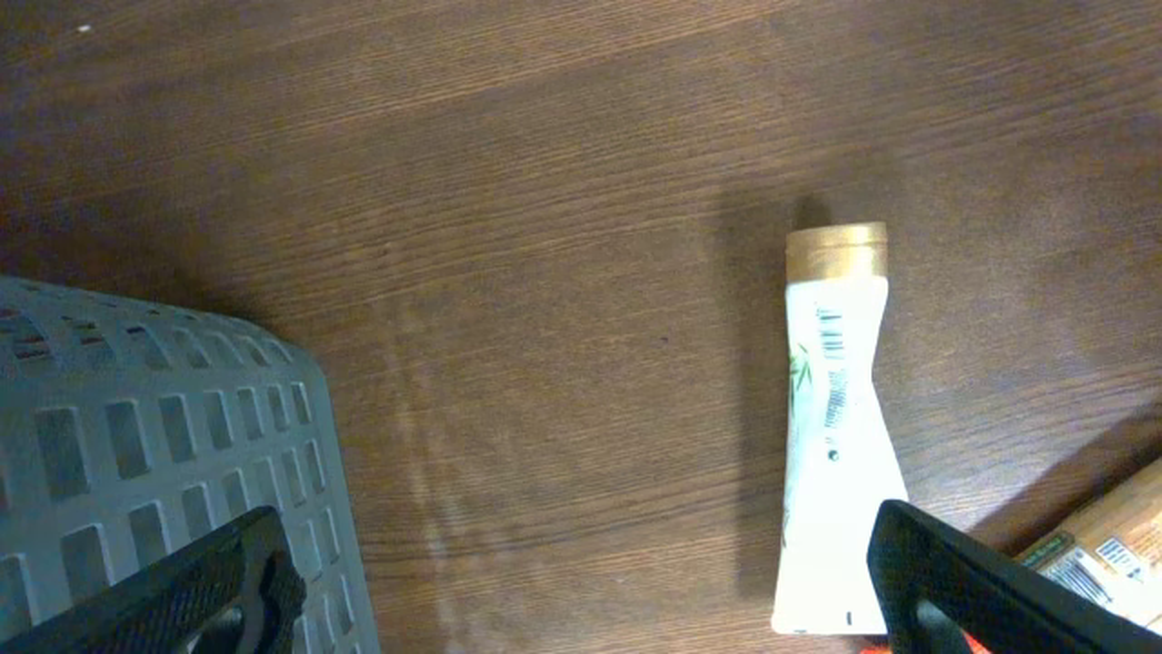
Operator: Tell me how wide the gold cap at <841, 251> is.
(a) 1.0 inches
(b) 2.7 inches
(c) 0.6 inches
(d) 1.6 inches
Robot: a
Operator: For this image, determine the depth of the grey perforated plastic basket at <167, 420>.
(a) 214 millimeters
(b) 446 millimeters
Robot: a
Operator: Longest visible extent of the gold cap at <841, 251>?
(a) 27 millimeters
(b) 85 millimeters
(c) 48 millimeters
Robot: c
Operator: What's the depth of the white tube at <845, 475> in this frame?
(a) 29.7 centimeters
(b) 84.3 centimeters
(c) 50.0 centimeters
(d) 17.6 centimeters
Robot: a
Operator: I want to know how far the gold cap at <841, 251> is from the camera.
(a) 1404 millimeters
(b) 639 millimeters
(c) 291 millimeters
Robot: c
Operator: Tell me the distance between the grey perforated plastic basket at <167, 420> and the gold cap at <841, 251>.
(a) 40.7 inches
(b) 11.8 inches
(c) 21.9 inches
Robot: b
